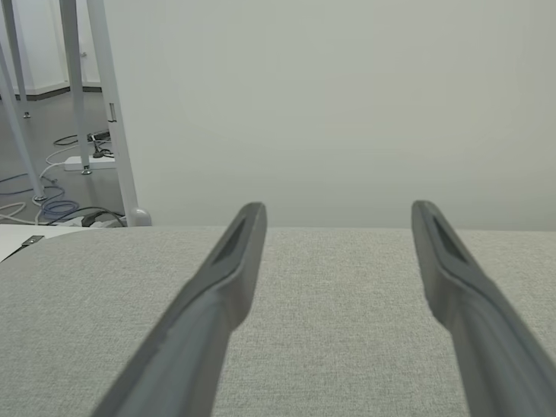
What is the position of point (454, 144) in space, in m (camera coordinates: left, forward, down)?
(-0.317, 0.632, -0.115)

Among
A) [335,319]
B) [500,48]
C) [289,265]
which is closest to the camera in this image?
[335,319]

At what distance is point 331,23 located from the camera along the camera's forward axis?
57.0 cm

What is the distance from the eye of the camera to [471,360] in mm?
65

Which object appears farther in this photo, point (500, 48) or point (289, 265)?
point (500, 48)

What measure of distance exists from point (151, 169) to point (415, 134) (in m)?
0.503

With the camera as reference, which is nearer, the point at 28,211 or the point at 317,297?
the point at 317,297

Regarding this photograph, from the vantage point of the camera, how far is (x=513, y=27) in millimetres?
529

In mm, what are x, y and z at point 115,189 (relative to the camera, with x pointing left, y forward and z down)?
(607, 1472, -74)

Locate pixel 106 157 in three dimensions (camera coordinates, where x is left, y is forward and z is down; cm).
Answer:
(72.8, 166.7, -22.3)

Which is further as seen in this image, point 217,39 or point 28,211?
point 28,211

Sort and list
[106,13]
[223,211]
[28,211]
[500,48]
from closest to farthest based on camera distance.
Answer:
[500,48], [106,13], [223,211], [28,211]

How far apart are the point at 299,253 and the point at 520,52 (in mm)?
492

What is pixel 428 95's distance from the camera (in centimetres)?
59.9

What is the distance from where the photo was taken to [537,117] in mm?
586

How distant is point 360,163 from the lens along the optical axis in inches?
26.54

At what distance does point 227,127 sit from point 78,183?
1096mm

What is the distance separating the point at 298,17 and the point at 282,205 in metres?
0.341

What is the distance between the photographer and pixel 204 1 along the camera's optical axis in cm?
58.4

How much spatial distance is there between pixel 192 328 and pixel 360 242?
0.399 metres

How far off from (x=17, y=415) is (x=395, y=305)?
0.970 feet

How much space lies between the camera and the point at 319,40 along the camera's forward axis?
23.05 inches

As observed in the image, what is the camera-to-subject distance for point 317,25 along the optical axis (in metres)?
0.575
